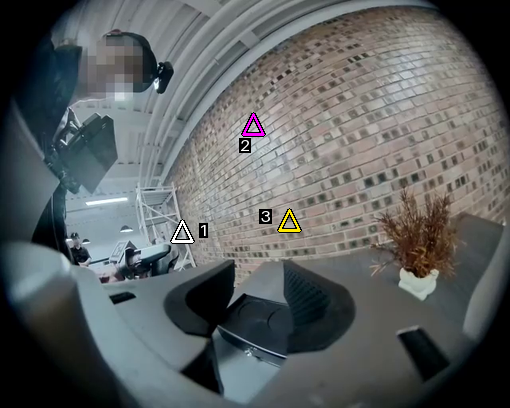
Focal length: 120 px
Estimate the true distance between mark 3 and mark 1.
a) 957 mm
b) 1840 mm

b)

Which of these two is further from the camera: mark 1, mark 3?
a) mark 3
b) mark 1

b)

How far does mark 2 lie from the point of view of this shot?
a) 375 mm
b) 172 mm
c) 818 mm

c)

